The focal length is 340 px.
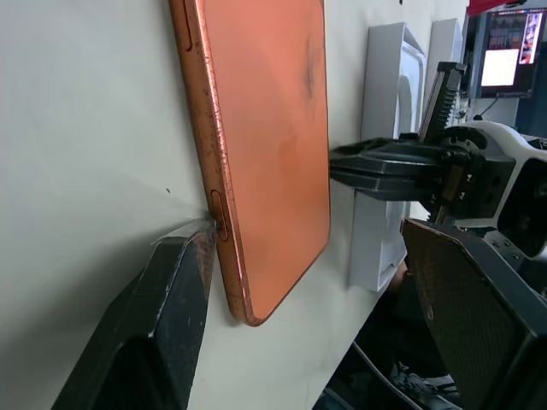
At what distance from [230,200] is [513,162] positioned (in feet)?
0.506

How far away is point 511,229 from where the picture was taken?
0.550ft

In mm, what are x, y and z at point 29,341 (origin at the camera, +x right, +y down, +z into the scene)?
(-50, 28, 68)

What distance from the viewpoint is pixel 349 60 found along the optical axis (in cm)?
18.6

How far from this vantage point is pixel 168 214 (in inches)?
3.64

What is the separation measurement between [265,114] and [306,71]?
32 millimetres

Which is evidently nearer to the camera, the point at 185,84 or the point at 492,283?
the point at 492,283

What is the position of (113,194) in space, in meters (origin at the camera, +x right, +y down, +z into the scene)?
(-0.037, -0.003, 0.078)

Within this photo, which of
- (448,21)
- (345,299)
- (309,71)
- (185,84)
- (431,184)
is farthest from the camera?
(448,21)

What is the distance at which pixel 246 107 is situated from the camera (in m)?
0.097

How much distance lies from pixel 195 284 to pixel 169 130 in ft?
0.133

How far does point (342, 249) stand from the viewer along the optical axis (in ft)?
0.744

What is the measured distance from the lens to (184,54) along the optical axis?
0.083 metres

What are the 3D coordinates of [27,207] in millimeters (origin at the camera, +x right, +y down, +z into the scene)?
(-47, 0, 64)

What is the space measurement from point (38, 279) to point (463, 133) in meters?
0.208

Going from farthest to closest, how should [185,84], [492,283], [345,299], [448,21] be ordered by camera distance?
[448,21] → [345,299] → [185,84] → [492,283]

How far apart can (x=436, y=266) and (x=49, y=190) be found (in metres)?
0.088

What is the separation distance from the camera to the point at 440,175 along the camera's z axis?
0.598 ft

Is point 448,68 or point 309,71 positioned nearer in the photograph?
point 309,71

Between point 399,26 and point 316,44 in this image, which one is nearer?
point 316,44

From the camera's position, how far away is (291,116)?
4.73 inches

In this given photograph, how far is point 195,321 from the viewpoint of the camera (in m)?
0.077
